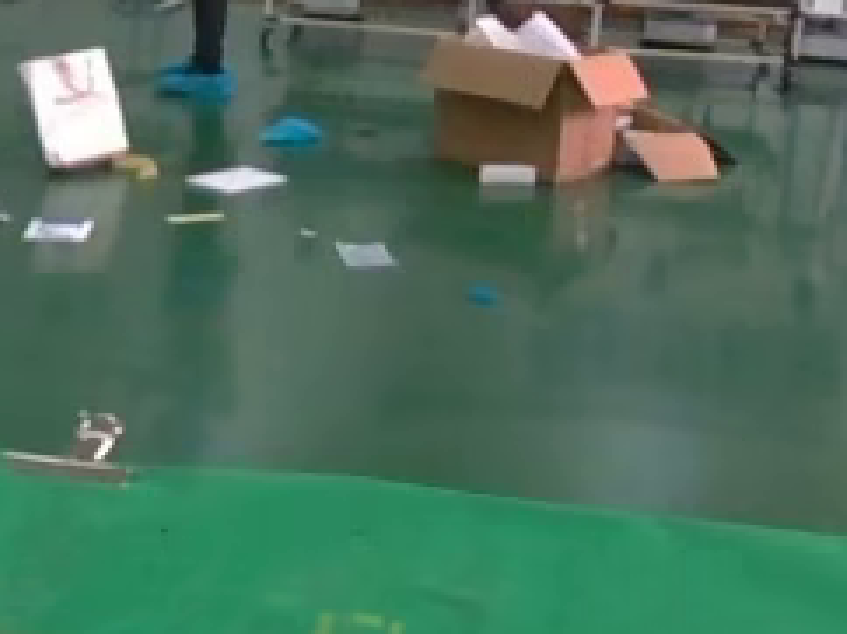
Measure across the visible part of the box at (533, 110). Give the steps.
Physical size ≈ 58.4 cm
Endpoints: (435, 101), (613, 119)
Size in the image = √((613 − 435)² + (119 − 101)²) = 179 px
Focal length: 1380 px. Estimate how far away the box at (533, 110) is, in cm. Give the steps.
Distance = focal length × physical size ÷ size in the image = 1380 × 58.4 ÷ 179 = 450.2 cm
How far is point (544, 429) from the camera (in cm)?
279.8
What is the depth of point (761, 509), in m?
2.50
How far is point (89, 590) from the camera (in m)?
0.66
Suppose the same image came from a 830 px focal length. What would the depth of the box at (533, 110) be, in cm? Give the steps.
Distance = focal length × physical size ÷ size in the image = 830 × 58.4 ÷ 179 = 270.8 cm
